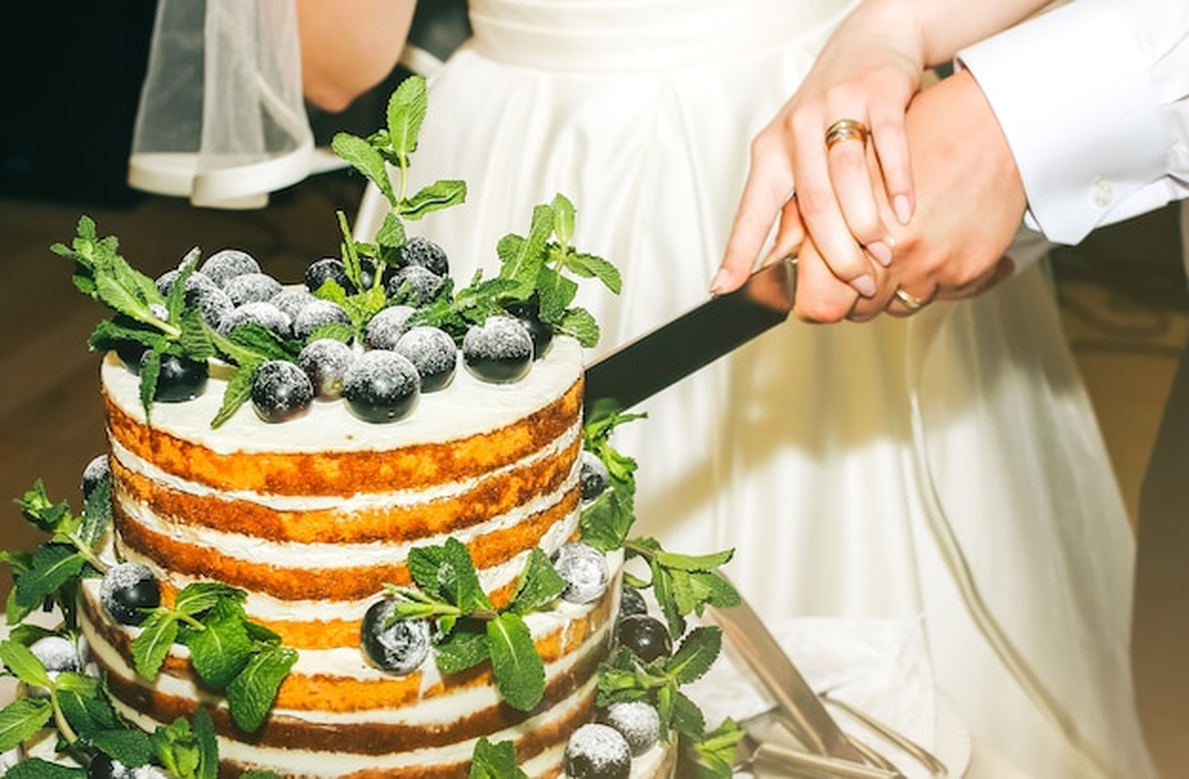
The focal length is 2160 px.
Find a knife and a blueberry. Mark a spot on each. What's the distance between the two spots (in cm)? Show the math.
Knife: pixel (692, 339), depth ≈ 83.2 cm
Blueberry: pixel (380, 386), depth ≈ 65.7 cm
Difference across the image ≈ 10.4 cm
Depth difference = 83.2 - 65.7 = 17.5 cm
Straight-line distance = √(difference across the image² + depth difference²) = √(10.4² + 17.5²) = 20.4 cm
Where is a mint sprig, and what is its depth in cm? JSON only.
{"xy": [481, 618], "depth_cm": 67.7}
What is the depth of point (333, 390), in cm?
68.5
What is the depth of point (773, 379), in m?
1.232
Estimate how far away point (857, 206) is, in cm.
93.9
